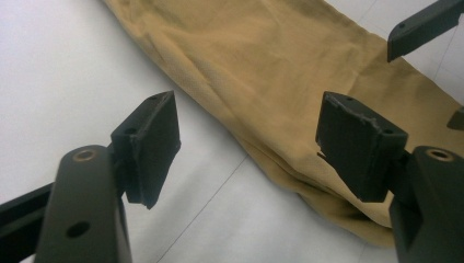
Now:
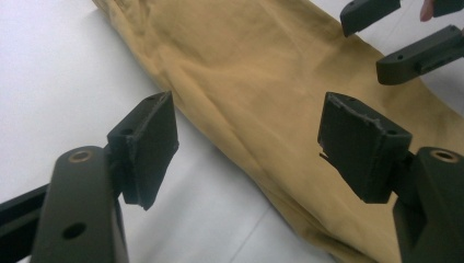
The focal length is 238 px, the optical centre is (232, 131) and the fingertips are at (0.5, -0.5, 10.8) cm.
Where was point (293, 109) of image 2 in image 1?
[268, 69]
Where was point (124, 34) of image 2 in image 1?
[110, 3]
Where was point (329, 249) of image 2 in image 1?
[298, 189]
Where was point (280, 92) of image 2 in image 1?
[255, 53]
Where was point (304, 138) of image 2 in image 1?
[277, 94]
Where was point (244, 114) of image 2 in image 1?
[219, 69]
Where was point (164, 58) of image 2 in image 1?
[147, 23]
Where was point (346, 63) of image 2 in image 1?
[323, 32]
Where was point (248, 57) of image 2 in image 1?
[227, 23]
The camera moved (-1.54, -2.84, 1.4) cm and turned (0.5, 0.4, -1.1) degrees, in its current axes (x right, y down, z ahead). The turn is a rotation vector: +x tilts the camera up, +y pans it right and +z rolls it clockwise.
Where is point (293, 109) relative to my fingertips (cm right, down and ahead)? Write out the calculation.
Same point in image 1: (268, 69)
Lens distortion: small
Without the rotation = (268, 69) rotated by (-0.5, -0.4, 1.1) degrees = (267, 72)
Disparity in y = 72 - 109 = -37 px
Pixels from centre = 72 - 131 = -59 px
Depth = (focal length * move down - pixels from centre * move ahead) / disparity = (238 * (-2.84) - (-59) * 1.4) / (-37) = (-675.92 - (-82.6)) / (-37) = -593.32 / (-37) = 16.0 cm
Right of the camera = (x - centre x) * depth / focal length = (293 - 232) * 16.0 / 238 = 4.1 cm
Down from the camera = (y - centre y) * depth / focal length = (109 - 131) * 16.0 / 238 = -1.5 cm
Offset = (right, down, depth) - fingertips = (4.1, -1.5, 16.0) - (0.5, -0.5, 10.8) = (3.6, -1.0, 5.2) cm
Would closing now pinch that exact spot? no
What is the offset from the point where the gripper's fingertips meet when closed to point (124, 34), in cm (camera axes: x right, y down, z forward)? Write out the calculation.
Same point in image 1: (110, 3)
Lens distortion: small
Without the rotation = (110, 3) rotated by (-0.5, -0.4, 1.1) degrees = (111, 3)
Disparity in y = 3 - 34 = -31 px
Pixels from centre = 3 - 131 = -128 px
Depth = (focal length * move down - pixels from centre * move ahead) / disparity = (238 * (-2.84) - (-128) * 1.4) / (-31) = (-675.92 - (-179.2)) / (-31) = -496.72 / (-31) = 16.0 cm
Right of the camera = (x - centre x) * depth / focal length = (124 - 232) * 16.0 / 238 = -7.3 cm
Down from the camera = (y - centre y) * depth / focal length = (34 - 131) * 16.0 / 238 = -6.5 cm
Offset = (right, down, depth) - fingertips = (-7.3, -6.5, 16.0) - (0.5, -0.5, 10.8) = (-7.8, -6.0, 5.2) cm
Would closing now pinch that exact spot? no
